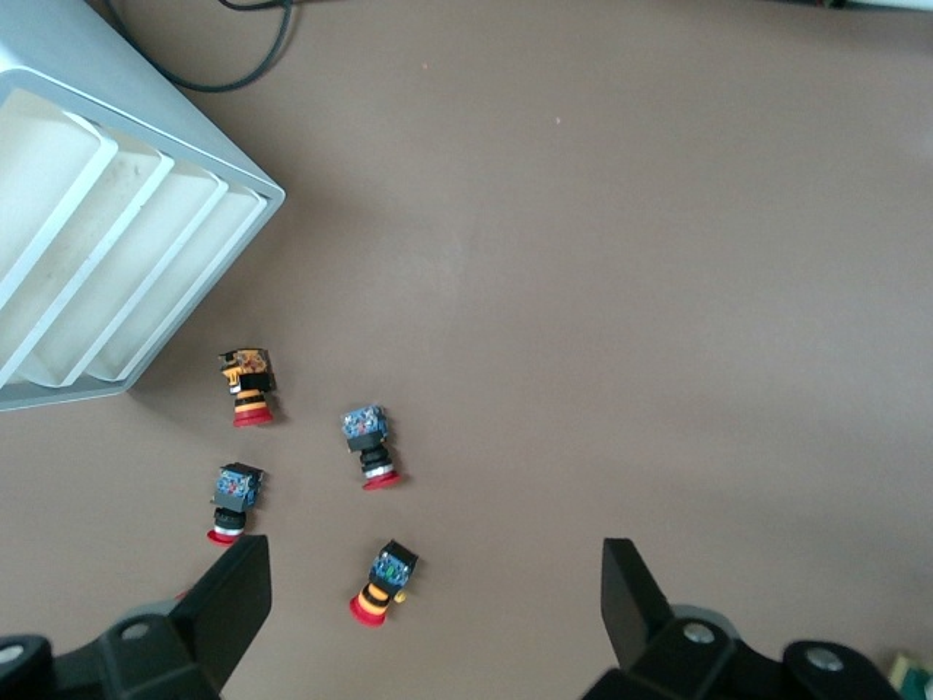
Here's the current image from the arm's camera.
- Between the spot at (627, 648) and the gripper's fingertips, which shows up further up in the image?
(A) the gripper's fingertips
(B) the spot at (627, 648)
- A
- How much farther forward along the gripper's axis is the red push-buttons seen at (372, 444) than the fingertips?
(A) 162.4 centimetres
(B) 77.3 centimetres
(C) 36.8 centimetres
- C
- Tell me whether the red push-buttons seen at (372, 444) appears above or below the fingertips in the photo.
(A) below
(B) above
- B
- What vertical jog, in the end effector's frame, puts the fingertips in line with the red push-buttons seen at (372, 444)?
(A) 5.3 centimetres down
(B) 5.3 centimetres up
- A
